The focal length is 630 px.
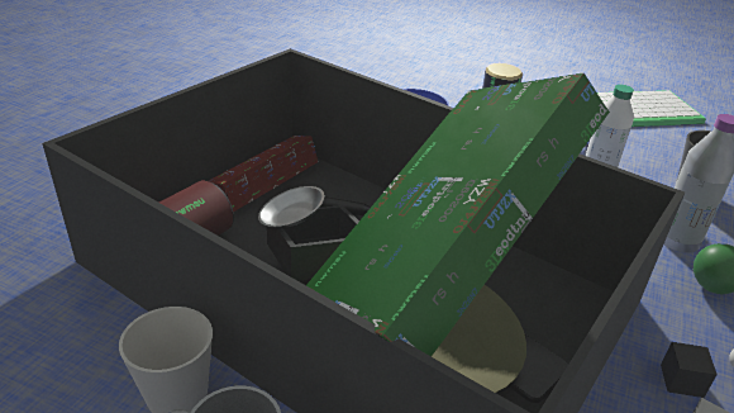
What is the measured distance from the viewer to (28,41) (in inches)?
54.40

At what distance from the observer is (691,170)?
2.749 ft

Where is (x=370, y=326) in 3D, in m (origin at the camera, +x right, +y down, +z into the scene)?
(0.003, 0.097, 0.512)

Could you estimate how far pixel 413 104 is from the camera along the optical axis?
879 millimetres

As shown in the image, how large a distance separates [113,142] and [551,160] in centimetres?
52.0

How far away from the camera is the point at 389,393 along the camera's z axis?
1.738 ft

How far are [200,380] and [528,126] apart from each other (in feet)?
1.287

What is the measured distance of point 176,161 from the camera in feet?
2.874

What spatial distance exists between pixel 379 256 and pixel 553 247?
13.53 inches

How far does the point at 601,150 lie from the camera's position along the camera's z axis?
103.9 centimetres

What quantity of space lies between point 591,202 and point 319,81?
44.0cm

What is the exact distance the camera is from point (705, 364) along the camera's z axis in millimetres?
667

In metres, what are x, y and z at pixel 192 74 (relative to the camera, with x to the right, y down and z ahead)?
(-0.347, -0.264, 1.295)

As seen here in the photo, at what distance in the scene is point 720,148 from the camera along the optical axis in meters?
0.810

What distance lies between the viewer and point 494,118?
0.635m

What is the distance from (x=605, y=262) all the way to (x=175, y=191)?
0.587m

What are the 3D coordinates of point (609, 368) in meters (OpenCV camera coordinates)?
(0.277, 0.184, 0.709)
